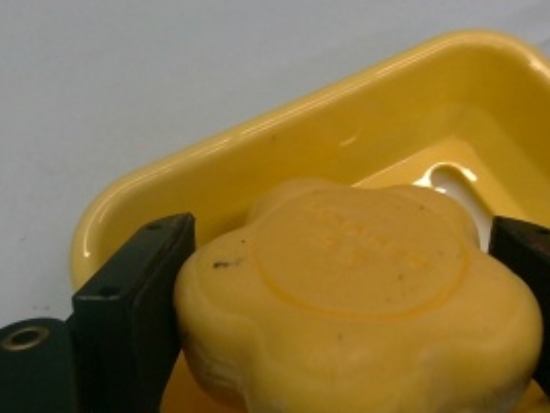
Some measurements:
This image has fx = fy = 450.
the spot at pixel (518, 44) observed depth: 4.5 inches
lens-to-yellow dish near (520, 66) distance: 4.5 inches
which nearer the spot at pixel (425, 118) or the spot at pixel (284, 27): The spot at pixel (425, 118)
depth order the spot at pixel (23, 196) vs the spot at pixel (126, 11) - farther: The spot at pixel (126, 11)
